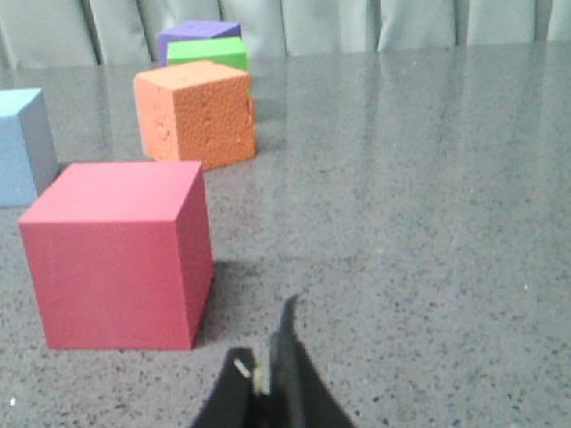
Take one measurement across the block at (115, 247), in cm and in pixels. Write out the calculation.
Physical size ≈ 8.3 cm
Endpoints: (115, 163), (115, 348)
Size in pixels = 348 - 163 = 185 px
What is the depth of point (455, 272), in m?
0.310
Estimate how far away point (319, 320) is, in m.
0.282
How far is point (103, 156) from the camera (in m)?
0.492
